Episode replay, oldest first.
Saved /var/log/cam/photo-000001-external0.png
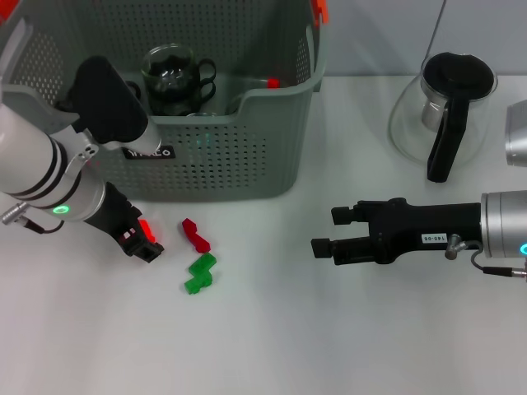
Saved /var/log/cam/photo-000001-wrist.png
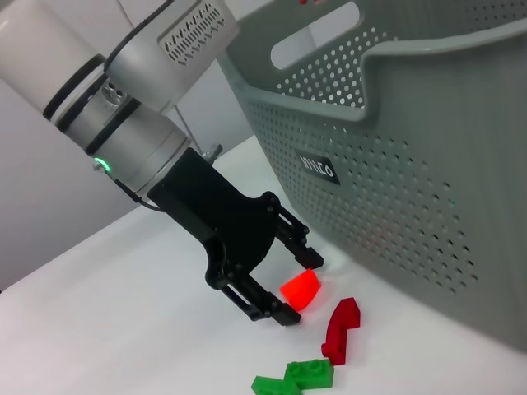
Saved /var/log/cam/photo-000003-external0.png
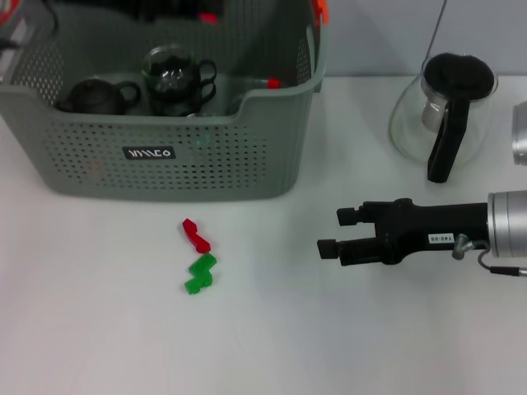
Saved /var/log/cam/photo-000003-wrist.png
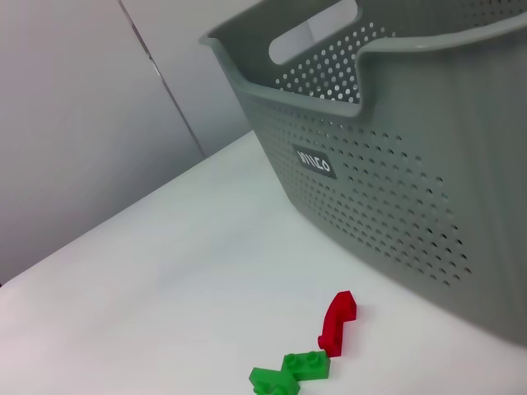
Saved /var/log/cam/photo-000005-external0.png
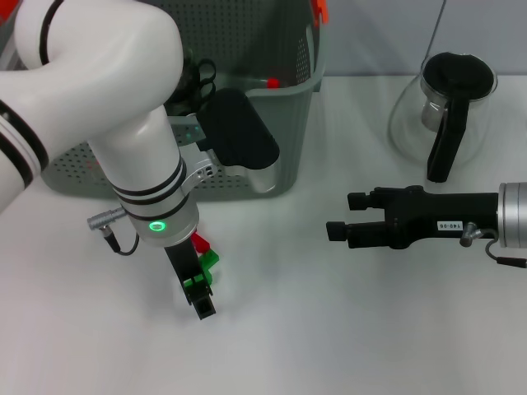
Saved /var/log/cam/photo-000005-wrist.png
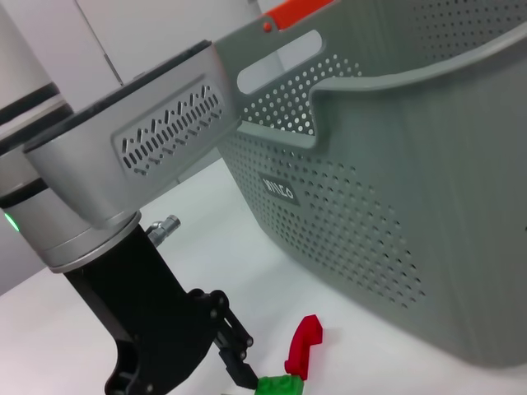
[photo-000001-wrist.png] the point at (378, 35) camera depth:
0.544 meters
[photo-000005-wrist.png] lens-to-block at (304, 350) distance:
0.367 meters
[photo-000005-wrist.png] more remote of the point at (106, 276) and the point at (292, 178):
the point at (292, 178)
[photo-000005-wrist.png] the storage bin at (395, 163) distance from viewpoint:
0.239 meters
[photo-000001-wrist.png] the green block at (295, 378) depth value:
0.337 meters
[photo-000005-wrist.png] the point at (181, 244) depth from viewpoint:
0.604 meters
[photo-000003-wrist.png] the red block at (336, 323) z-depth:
0.358 meters
